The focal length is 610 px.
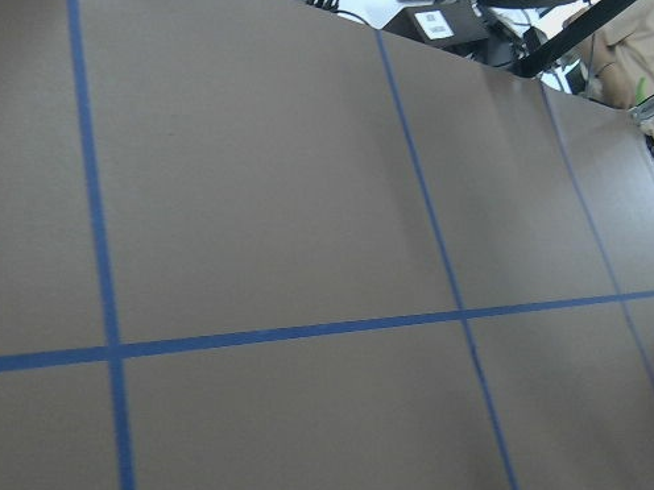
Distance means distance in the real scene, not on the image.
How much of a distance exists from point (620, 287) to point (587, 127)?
1.272ft

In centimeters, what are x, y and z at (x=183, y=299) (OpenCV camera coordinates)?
(-11.7, 4.5, 50.8)

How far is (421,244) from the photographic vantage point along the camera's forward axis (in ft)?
2.497

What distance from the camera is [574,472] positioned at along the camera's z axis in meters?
0.812

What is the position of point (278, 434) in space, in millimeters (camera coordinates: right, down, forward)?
(-40, 160, 524)

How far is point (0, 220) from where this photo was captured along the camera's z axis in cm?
43.2

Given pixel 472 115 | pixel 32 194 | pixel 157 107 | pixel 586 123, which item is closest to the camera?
pixel 32 194

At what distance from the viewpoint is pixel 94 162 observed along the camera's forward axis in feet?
1.631

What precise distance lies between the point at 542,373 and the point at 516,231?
22.2 cm

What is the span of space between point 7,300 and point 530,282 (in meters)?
0.720

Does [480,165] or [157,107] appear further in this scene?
[480,165]

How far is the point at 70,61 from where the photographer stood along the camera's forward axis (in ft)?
1.689

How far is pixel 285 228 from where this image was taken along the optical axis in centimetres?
61.4

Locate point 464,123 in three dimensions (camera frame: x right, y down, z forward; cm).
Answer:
(21.8, -19.3, 95.6)

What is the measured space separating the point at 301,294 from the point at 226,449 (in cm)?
16.7

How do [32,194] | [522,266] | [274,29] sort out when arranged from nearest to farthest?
[32,194] → [274,29] → [522,266]

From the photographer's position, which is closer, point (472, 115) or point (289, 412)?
point (289, 412)

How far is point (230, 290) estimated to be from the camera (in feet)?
1.780

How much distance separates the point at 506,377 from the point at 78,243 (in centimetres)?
55.2

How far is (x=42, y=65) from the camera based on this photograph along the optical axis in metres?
0.496

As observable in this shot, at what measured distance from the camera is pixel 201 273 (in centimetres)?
52.8

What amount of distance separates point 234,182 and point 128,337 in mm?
190

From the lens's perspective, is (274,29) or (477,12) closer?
(274,29)
